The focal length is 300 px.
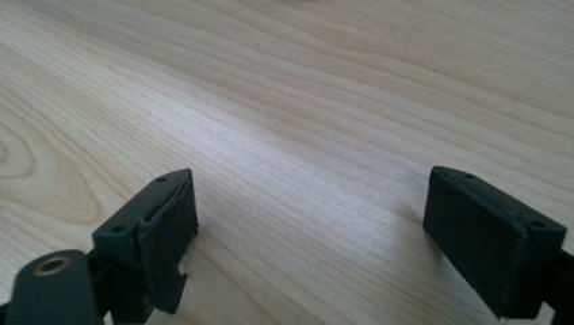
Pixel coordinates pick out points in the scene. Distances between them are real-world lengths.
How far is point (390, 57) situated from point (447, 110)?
3.8cm

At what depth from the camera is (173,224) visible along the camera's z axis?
0.246 ft

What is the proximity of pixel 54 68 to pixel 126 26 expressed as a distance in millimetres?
41

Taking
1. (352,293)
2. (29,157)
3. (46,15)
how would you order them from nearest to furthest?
(352,293), (29,157), (46,15)

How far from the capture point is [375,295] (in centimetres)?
9.8

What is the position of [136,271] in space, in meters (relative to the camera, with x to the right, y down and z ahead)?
(-0.031, 0.022, 0.060)

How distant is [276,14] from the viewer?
0.162m

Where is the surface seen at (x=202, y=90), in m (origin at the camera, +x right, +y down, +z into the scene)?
(-0.039, -0.034, 0.136)

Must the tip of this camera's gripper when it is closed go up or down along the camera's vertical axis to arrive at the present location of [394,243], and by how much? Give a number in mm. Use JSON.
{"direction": "down", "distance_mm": 23}

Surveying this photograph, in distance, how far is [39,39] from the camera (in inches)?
5.99

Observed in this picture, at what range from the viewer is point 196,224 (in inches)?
4.26

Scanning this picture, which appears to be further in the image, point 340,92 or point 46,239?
point 340,92

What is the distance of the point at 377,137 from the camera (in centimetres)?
12.5

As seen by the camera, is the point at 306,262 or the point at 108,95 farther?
the point at 108,95

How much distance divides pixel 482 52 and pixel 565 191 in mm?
76

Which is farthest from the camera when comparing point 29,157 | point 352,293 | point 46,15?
point 46,15

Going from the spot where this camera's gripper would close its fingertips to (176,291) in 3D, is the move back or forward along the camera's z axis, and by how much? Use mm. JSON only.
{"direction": "back", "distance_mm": 35}

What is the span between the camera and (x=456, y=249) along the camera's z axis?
7.8 centimetres

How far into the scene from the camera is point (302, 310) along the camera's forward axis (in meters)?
0.096

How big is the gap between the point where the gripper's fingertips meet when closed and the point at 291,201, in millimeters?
11

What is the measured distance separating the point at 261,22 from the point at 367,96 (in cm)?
7.2

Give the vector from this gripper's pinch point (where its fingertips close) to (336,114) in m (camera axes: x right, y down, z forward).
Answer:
(0.013, -0.028, 0.018)

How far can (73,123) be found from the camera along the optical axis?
0.128 m

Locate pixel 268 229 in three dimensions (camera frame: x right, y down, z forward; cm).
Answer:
(-0.7, 2.5, 10.8)

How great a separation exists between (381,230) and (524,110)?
91mm

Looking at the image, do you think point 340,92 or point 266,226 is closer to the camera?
point 266,226

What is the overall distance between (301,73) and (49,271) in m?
0.118
